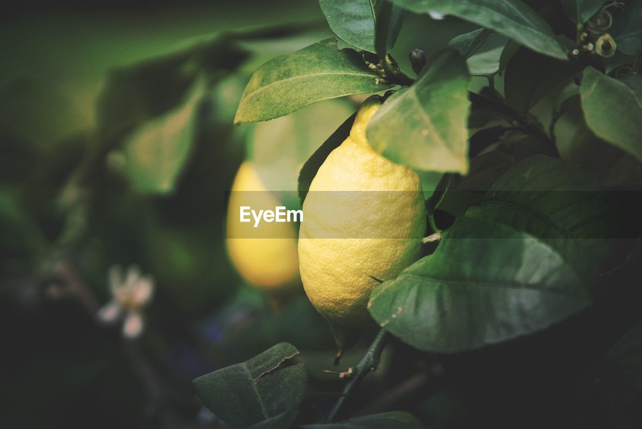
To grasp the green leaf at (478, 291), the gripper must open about 5 cm.
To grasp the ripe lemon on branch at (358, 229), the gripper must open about 5 cm.
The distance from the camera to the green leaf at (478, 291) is 24 cm.
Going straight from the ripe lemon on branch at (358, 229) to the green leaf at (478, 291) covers 6 cm.
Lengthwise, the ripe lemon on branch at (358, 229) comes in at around 11 cm.
